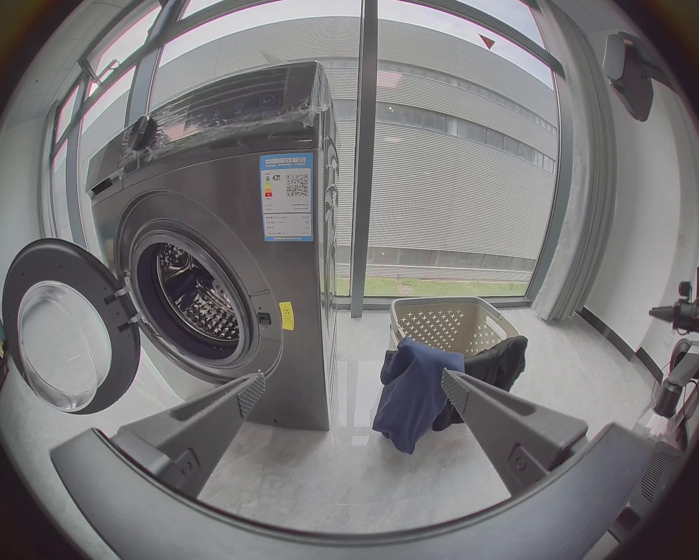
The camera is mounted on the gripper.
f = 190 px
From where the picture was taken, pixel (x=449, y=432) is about 0.48m away.
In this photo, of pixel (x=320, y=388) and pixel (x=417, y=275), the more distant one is pixel (x=417, y=275).
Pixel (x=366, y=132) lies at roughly 0.68m from the camera.
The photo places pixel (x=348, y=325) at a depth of 1.02m.
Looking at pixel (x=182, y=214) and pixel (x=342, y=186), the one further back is pixel (x=342, y=186).
